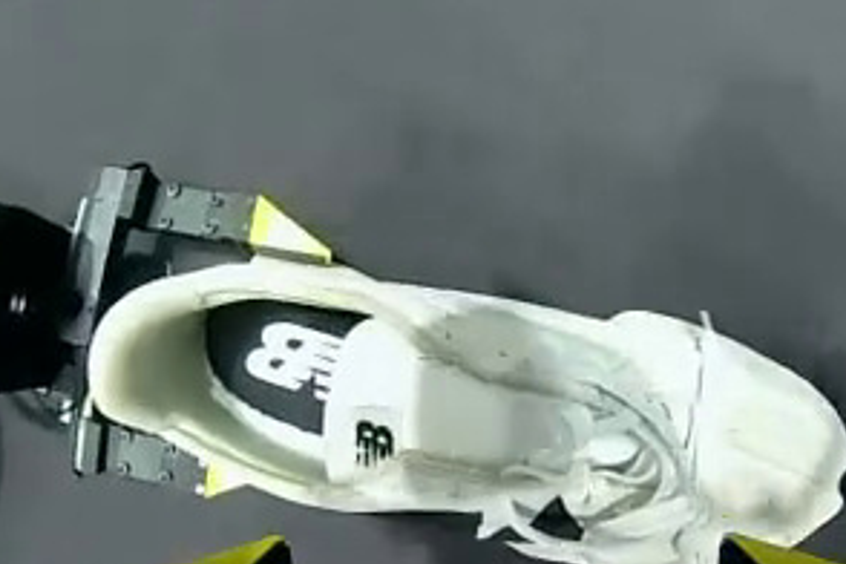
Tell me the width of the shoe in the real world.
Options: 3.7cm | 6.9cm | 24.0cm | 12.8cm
6.9cm
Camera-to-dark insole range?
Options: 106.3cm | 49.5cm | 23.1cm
23.1cm
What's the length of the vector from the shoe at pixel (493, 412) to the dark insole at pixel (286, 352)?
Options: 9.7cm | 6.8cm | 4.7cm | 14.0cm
9.7cm
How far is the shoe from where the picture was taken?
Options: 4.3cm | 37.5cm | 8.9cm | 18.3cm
18.3cm
